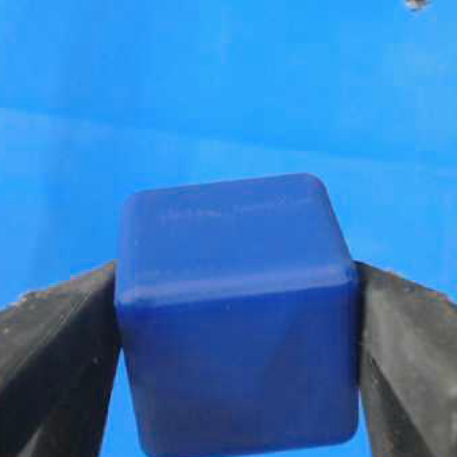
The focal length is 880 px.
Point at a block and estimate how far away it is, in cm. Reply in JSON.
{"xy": [236, 320], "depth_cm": 13.3}
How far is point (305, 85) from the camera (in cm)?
57.1
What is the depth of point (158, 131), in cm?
53.9
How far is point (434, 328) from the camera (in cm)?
11.5
